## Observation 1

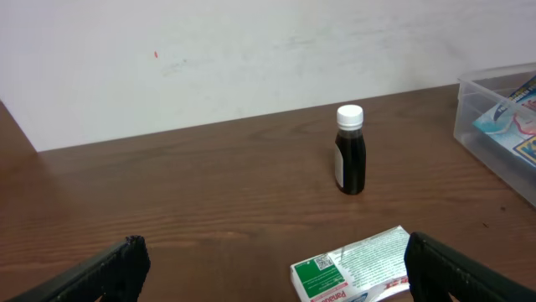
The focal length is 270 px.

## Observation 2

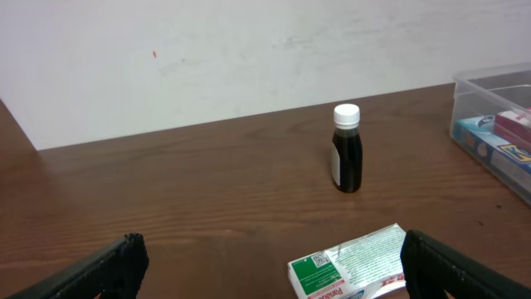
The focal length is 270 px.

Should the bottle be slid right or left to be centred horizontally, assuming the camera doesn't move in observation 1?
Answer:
left
